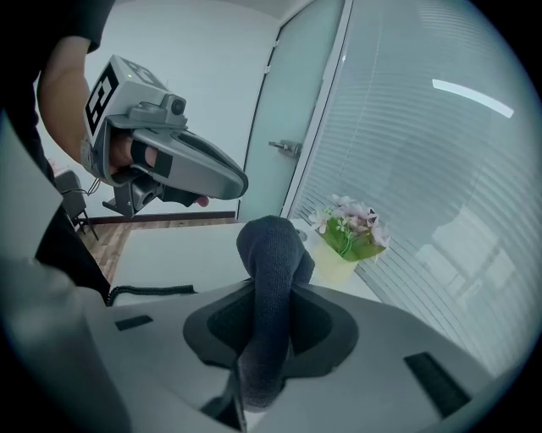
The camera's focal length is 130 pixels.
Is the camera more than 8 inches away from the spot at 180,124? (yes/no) no
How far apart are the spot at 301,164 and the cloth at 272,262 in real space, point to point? 20.9 inches
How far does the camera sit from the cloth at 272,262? 3.7 inches
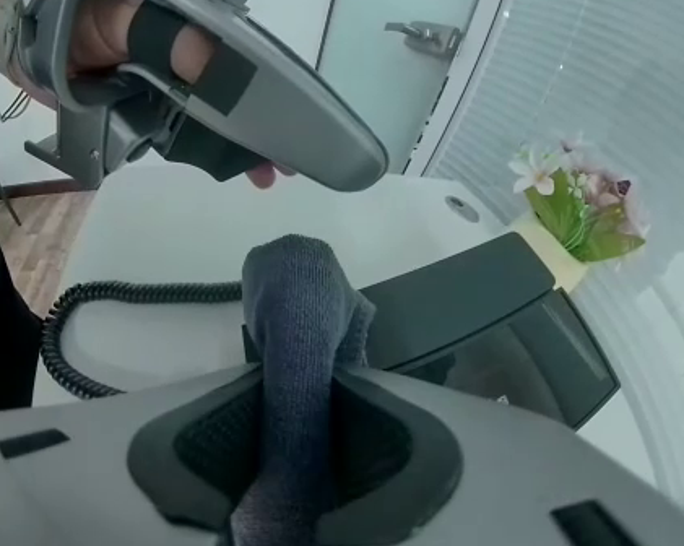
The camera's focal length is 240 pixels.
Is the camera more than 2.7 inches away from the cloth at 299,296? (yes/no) yes
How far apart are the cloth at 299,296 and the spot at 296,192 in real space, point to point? 8.0 inches
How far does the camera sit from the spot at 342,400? 3.4 inches
